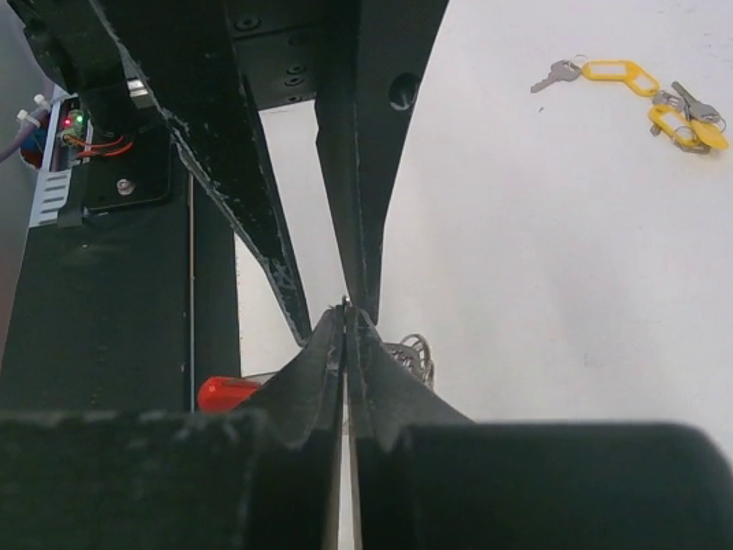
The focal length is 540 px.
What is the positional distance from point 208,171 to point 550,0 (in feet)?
1.734

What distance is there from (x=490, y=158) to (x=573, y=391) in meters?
0.196

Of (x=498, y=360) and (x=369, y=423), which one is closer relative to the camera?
(x=369, y=423)

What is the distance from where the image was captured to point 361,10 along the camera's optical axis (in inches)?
4.09

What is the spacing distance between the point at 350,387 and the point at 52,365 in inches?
13.49

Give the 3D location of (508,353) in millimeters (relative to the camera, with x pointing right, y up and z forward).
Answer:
(94, -52, 357)

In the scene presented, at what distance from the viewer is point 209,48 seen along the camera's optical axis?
0.325 ft

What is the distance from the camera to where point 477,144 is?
44.4 centimetres

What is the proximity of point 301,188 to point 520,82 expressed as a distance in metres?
0.222

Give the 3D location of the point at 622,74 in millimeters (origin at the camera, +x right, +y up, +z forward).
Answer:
(228, 178, 474)

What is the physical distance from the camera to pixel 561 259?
39.0 centimetres

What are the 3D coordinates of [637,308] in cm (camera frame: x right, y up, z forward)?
(18.5, -2.3, 36.9)

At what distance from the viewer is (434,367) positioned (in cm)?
35.4

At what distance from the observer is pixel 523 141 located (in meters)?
0.444

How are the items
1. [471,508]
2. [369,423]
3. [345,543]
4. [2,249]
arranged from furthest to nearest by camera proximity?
1. [2,249]
2. [345,543]
3. [369,423]
4. [471,508]

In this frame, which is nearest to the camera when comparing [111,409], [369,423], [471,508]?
[471,508]

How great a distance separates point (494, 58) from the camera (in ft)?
1.620

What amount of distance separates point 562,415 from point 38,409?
338mm

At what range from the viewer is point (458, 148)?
1.455 ft

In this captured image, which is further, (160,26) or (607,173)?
(607,173)

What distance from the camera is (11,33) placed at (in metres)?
0.552

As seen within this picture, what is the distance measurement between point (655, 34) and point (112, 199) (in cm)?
51.1

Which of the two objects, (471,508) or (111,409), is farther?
(111,409)
